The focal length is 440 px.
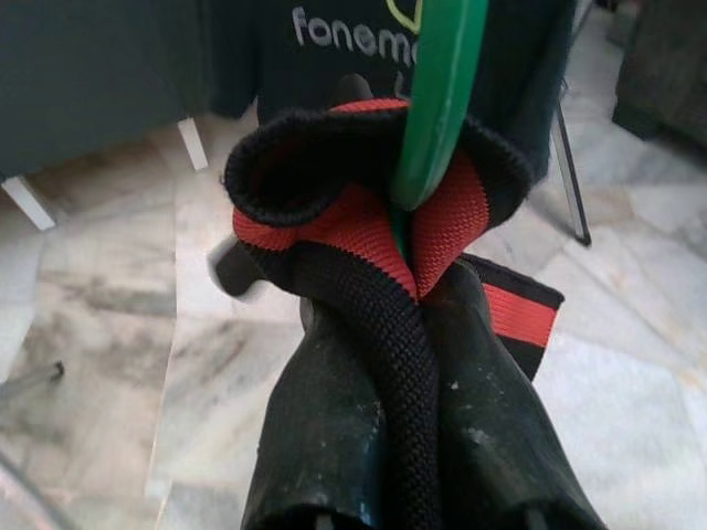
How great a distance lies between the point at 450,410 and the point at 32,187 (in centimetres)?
123.5

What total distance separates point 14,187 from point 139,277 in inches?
13.48

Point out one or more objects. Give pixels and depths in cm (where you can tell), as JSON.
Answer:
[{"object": "black garment", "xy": [365, 222], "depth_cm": 6.8}, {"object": "green hanger", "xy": [441, 99]}]

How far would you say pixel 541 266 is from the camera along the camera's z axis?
97.6 cm

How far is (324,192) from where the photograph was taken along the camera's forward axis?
6.4 centimetres

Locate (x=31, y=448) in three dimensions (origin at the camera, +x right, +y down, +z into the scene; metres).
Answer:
(-0.562, 0.310, 0.764)

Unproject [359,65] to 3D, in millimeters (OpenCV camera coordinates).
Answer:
(5, -215, 465)

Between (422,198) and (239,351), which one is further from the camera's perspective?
(239,351)

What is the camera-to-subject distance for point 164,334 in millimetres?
893

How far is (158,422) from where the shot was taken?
0.78m

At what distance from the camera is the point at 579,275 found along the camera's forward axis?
0.96 meters

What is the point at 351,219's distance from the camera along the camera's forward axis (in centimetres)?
6.8

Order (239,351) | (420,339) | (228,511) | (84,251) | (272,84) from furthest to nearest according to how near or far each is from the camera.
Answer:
1. (84,251)
2. (239,351)
3. (228,511)
4. (272,84)
5. (420,339)

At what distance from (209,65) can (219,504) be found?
65.2 cm

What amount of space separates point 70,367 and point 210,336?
0.27 metres

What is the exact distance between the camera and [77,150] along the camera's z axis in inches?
34.90

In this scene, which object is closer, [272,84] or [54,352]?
[272,84]

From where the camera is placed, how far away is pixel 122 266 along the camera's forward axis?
1002 mm
